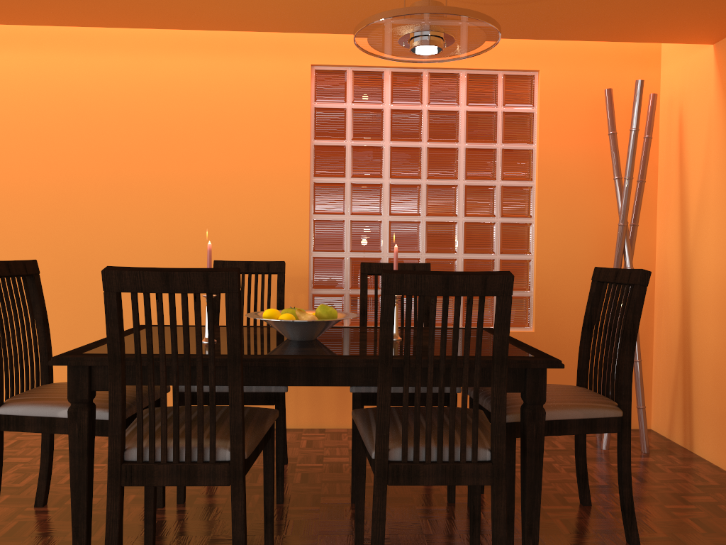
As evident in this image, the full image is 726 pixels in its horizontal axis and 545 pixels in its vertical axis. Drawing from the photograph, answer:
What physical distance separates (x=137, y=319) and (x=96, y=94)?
1.98 m

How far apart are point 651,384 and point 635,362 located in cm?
44

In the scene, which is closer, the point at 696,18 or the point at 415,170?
the point at 696,18

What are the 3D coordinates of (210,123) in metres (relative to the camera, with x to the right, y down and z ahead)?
(-0.71, -0.70, 2.93)

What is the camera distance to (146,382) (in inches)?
61.7

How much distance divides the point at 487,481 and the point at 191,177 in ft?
6.85

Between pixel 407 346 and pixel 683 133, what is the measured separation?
212 cm

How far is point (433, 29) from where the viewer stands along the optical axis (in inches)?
70.0

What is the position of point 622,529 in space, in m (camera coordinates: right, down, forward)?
(0.79, 0.79, 1.93)

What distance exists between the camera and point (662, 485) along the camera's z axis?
7.56ft

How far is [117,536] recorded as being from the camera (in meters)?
1.35

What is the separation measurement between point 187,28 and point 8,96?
40.7 inches

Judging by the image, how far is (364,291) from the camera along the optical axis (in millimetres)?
2470

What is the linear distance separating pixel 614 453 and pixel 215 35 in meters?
2.57

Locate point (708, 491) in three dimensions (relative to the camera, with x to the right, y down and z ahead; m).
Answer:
(1.24, 0.78, 2.25)

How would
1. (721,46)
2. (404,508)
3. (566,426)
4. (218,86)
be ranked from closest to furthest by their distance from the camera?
1. (566,426)
2. (404,508)
3. (721,46)
4. (218,86)

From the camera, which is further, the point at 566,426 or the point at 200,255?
the point at 200,255

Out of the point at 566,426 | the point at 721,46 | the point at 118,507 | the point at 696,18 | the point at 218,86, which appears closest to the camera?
the point at 118,507

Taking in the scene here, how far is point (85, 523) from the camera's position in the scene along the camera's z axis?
5.13 ft

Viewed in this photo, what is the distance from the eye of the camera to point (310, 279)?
2.98 m

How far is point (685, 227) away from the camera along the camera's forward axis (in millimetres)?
2784

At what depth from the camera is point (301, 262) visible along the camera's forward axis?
297cm
